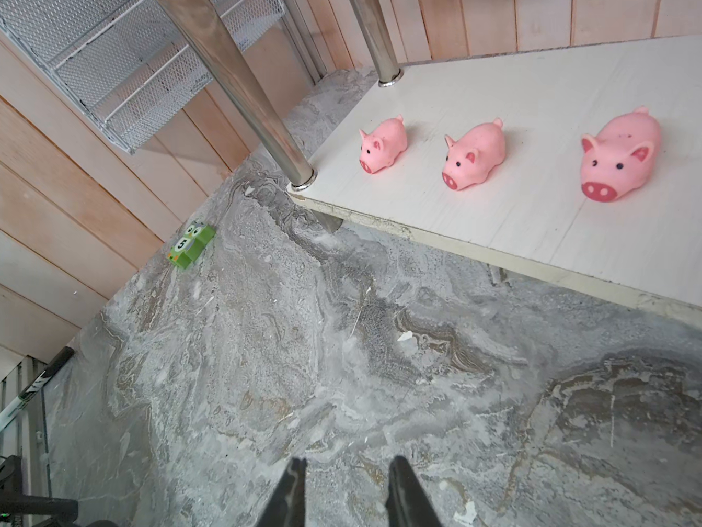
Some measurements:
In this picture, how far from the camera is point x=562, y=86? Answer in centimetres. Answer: That's 27.4 centimetres.
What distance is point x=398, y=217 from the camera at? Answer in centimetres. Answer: Point x=398, y=217 sits about 27.2 centimetres away.
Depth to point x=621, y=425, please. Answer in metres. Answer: Depth: 0.189 metres.
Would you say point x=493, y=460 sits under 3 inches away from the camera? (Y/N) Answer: N.
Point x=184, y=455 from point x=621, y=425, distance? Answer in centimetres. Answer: ~33.5 centimetres
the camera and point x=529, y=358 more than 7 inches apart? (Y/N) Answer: Y.
